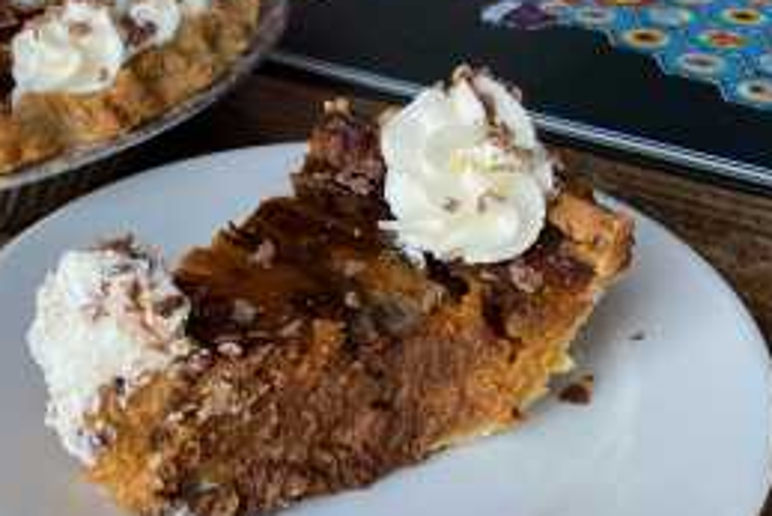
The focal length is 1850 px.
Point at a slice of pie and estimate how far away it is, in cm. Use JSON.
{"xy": [332, 314], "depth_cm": 36.1}
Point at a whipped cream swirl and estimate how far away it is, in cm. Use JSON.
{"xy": [102, 332], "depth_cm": 34.1}
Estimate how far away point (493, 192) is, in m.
0.37
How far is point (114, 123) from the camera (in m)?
0.44
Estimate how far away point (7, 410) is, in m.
0.35
